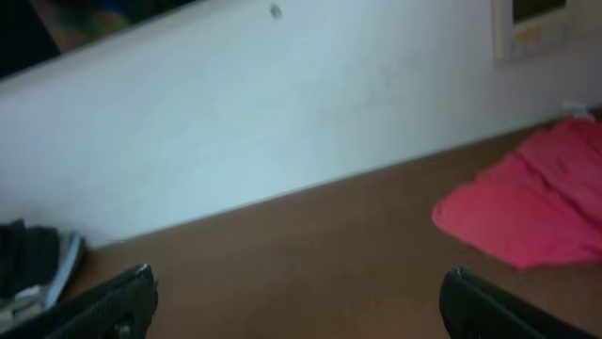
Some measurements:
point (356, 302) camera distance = 13.9 inches
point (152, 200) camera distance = 26.1 inches
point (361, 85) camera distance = 21.9 inches
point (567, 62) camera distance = 21.1 inches
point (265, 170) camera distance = 24.8 inches
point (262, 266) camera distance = 18.2 inches
